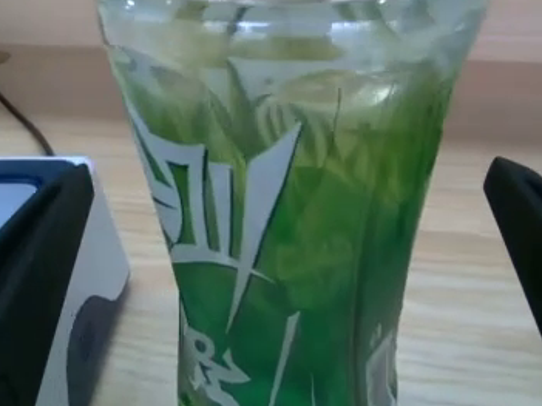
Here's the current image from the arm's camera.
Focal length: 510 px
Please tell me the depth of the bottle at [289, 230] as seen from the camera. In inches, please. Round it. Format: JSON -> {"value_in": 3}
